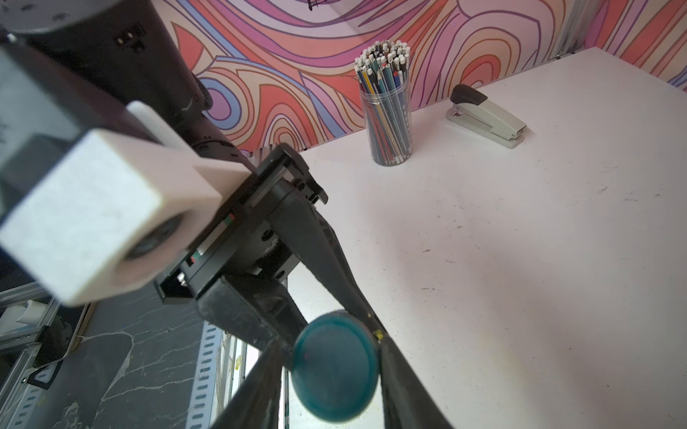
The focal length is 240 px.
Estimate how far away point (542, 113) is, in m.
0.447
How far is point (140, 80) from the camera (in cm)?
12.1
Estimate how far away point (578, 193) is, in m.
0.351
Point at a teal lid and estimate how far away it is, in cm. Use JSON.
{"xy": [335, 367], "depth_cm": 8.8}
